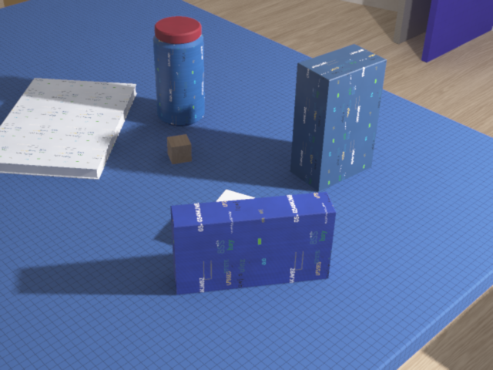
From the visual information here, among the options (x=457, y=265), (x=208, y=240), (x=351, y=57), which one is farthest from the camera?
(x=351, y=57)

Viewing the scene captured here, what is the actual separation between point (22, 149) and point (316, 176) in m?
0.396

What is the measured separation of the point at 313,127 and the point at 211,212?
0.218m

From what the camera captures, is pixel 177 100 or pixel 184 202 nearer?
pixel 184 202

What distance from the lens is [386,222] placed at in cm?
88.9

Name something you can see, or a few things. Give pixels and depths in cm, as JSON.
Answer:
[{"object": "jar", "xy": [179, 70], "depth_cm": 100.5}]

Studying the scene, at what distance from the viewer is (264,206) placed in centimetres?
75.4

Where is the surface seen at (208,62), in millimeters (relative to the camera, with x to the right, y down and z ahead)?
(-65, -210, 1239)

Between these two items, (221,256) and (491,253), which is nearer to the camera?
(221,256)

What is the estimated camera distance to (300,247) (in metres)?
0.769

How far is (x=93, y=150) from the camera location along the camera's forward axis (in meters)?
0.977

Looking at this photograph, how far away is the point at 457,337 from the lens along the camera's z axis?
1.999 meters

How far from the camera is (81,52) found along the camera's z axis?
4.131 feet

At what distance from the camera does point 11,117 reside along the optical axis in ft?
3.424

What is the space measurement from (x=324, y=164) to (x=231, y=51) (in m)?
0.434

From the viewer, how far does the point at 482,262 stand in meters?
0.832

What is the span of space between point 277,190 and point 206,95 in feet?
0.890

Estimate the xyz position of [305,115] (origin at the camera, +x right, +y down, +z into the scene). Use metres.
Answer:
(0.073, -0.087, 0.903)
